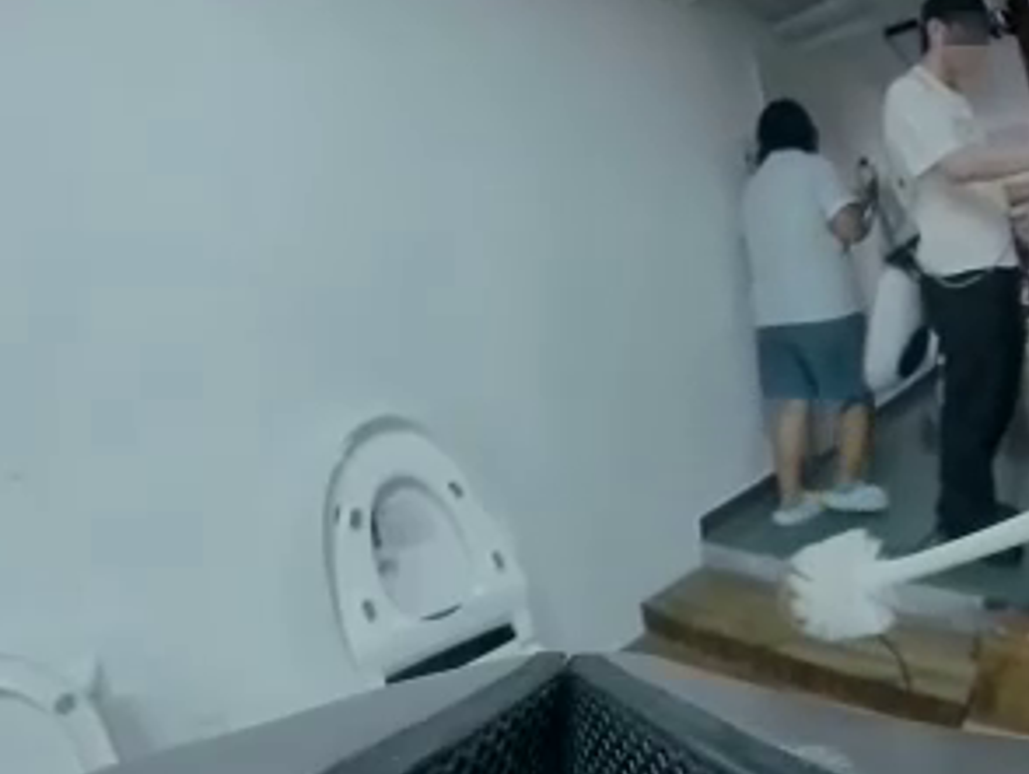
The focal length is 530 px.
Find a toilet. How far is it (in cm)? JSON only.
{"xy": [407, 555], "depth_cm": 113.8}
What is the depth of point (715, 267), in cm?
202.5
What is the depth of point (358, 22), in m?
1.143
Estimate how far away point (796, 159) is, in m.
1.796
